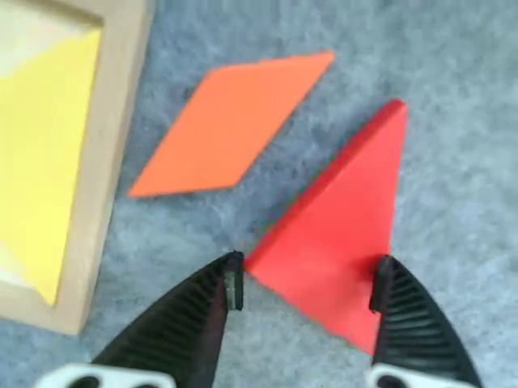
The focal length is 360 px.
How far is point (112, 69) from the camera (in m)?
0.100
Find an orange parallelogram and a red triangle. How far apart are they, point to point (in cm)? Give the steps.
Orange parallelogram: pixel (231, 124), depth ≈ 10.5 cm
Red triangle: pixel (344, 234), depth ≈ 11.7 cm
Offset across the image ≈ 4.8 cm
Depth offset = 11.7 − 10.5 = 1.2 cm
Straight-line distance = √(offset across the image² + depth offset²) = √(4.8² + 1.2²) = 4.9 cm
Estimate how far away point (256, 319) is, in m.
0.141
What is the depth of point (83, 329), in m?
0.145
